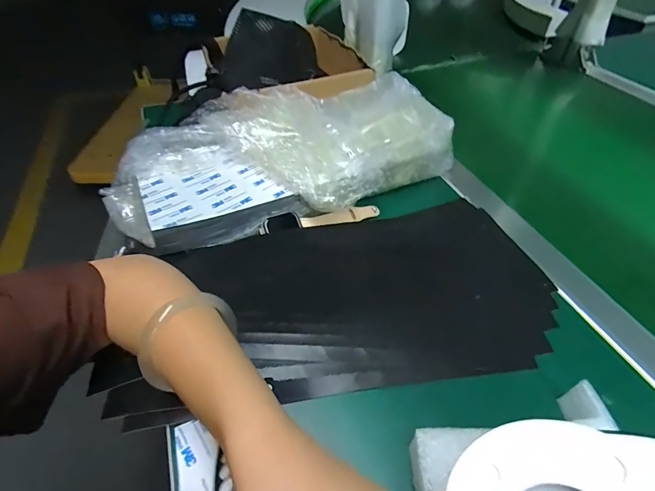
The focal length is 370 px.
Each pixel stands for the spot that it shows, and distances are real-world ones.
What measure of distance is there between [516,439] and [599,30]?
847 millimetres

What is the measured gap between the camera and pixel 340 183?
380 millimetres

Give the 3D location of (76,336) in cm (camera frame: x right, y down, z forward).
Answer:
(-15.5, 5.6, 22.6)

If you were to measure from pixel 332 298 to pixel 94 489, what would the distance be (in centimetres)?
53.2

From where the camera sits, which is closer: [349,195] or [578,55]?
[349,195]

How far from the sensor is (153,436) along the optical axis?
0.612 meters

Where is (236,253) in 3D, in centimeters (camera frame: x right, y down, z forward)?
(-9.2, 0.8, 37.0)

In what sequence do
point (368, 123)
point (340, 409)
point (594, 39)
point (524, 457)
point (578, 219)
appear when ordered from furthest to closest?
1. point (578, 219)
2. point (594, 39)
3. point (368, 123)
4. point (340, 409)
5. point (524, 457)

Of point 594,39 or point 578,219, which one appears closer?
point 594,39

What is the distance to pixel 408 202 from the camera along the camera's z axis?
0.444 metres

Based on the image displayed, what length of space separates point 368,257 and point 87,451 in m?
0.554

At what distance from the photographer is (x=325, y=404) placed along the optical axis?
0.883ft

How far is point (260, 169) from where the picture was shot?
0.407 metres

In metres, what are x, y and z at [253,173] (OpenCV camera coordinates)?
(-0.082, -0.080, 0.406)

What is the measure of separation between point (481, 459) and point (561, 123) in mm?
923

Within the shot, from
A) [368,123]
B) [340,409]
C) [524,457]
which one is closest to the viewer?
[524,457]

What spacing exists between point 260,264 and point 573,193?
89.6 centimetres

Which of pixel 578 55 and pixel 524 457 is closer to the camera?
pixel 524 457

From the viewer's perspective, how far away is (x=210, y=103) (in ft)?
1.429

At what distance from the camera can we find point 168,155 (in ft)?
1.337

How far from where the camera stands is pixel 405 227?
397 millimetres

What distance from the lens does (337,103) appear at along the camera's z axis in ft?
1.534

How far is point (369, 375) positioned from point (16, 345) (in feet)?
0.736
